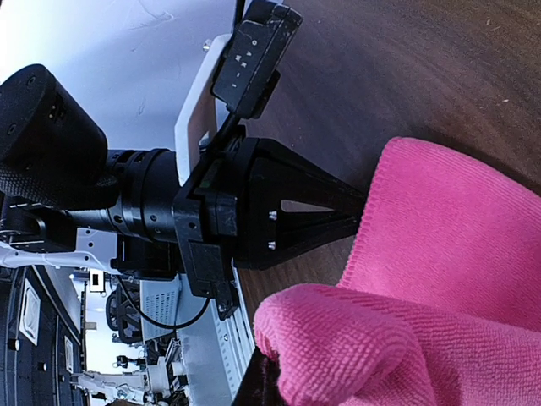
(1) closer to camera: the surface at (x=68, y=368) or the surface at (x=507, y=301)?
a. the surface at (x=68, y=368)
b. the surface at (x=507, y=301)
Solution: b
(2) What's the z-distance of the surface at (x=105, y=270) from the camera?
a. 2.718 m
b. 0.643 m
c. 1.322 m
d. 0.313 m
Solution: d
(3) From where the camera sits, does the surface at (x=289, y=247) lie nearer than the surface at (x=422, y=233)?
a. Yes
b. No
Solution: b
(4) Need depth of the surface at (x=195, y=336) from the camera.
a. 0.364 m
b. 0.549 m
Solution: b
(5) How far off is the surface at (x=512, y=308) from whoever took this picture?
a. 0.129 m
b. 0.039 m
c. 0.087 m
d. 0.058 m
Solution: c
(6) Calculate the distance from the surface at (x=195, y=336) to the surface at (x=512, y=308).
a. 0.821 m
b. 0.586 m
Solution: b
